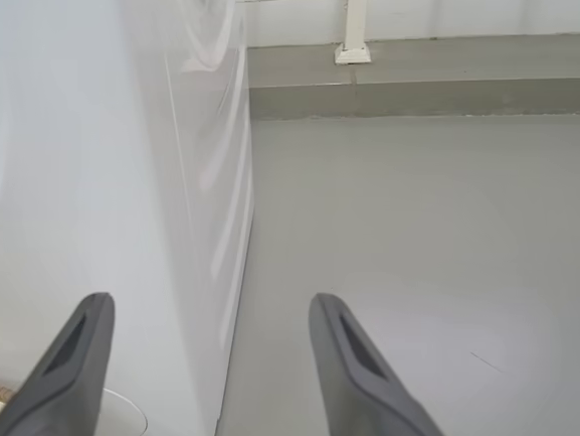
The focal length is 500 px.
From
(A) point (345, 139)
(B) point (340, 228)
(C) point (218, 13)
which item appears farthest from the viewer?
(A) point (345, 139)

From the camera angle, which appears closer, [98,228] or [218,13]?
[98,228]

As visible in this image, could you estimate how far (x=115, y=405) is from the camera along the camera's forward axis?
379mm

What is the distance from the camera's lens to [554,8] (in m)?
1.082

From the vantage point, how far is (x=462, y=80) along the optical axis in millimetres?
958

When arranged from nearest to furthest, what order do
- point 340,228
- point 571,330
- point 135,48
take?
point 135,48 → point 571,330 → point 340,228

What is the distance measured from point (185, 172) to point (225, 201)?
161 mm

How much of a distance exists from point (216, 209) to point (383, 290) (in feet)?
0.906

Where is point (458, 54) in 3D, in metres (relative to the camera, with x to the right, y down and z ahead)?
(0.317, -0.309, 1.056)

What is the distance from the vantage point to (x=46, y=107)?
0.227m

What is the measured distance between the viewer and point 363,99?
3.201 ft

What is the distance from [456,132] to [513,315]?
42.7cm

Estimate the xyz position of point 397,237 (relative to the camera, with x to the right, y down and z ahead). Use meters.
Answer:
(0.141, 0.027, 0.700)

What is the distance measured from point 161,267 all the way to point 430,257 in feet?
1.506

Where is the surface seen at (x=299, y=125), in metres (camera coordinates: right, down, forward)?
(0.014, -0.172, 0.970)

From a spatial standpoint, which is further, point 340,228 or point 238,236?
point 340,228

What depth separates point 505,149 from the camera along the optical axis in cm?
87.1

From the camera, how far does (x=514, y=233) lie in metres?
0.698

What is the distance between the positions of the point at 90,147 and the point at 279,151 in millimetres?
669

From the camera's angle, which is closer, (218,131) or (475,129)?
(218,131)

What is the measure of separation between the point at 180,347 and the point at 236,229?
0.757ft

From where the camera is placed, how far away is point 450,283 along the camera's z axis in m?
0.624

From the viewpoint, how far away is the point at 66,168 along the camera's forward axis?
0.246 metres
